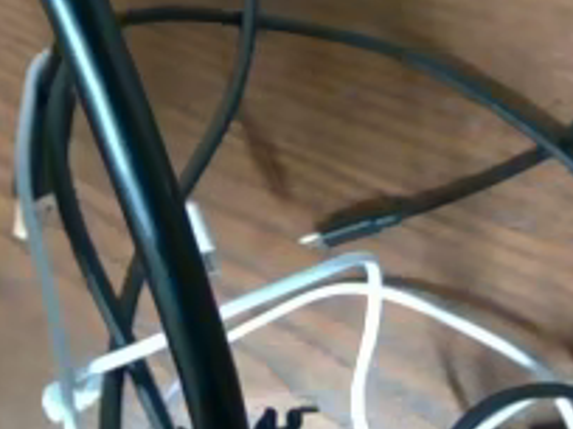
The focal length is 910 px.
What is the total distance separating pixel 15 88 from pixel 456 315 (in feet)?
0.612

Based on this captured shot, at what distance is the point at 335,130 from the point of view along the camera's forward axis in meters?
0.310

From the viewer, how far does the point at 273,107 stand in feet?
1.040

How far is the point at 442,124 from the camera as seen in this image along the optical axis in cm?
30.0

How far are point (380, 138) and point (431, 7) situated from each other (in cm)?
4.6

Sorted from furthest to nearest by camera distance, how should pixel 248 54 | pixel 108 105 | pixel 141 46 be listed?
pixel 141 46 → pixel 248 54 → pixel 108 105

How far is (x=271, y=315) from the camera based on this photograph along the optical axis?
0.309m

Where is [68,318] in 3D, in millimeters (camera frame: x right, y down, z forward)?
(-81, 38, 333)

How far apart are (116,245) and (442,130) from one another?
0.122 metres

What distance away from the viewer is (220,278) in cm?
31.8

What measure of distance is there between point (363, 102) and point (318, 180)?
3.0 centimetres

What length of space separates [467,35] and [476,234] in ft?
0.212

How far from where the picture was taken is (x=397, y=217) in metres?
0.300

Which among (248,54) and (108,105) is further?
(248,54)

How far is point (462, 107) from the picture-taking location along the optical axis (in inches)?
11.75

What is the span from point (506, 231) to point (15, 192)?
181 mm

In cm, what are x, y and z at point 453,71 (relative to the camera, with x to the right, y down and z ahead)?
(5.3, -4.6, 29.7)

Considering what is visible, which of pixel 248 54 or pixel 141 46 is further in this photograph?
pixel 141 46

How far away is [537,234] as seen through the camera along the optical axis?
0.289 metres

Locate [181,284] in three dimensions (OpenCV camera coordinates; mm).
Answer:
(-10, 7, 86)

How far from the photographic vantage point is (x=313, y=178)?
12.24 inches

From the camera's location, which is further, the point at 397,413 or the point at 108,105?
the point at 397,413

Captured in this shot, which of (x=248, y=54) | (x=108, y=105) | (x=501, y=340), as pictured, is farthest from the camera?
(x=248, y=54)
